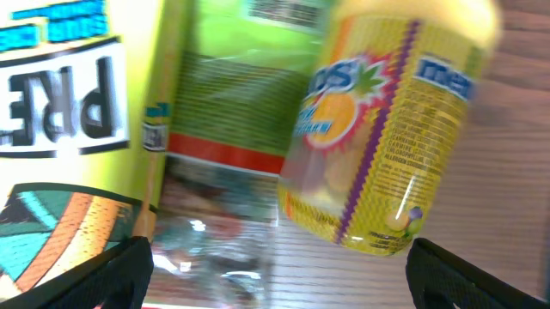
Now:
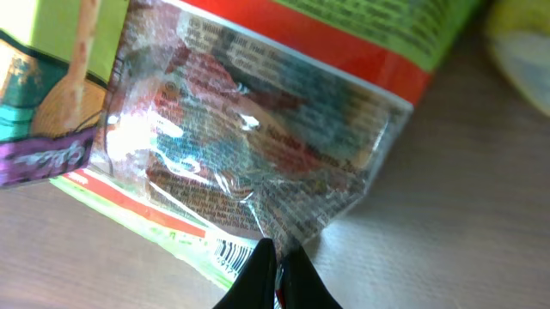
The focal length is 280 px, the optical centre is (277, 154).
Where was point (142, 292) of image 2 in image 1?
out of view
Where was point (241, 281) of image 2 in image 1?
on the gripper
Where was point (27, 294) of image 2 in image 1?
out of view
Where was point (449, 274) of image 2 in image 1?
out of view
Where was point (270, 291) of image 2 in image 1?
on the gripper
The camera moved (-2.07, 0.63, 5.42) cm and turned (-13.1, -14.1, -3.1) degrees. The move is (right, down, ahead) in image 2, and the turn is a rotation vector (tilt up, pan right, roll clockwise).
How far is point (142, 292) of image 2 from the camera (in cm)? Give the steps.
In image 1: out of view, so can't triangulate
Depth by eye ~ 15.3 cm
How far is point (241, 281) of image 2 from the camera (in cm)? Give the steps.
In image 1: it moves with the camera, so can't triangulate
Depth by eye ~ 6.3 cm
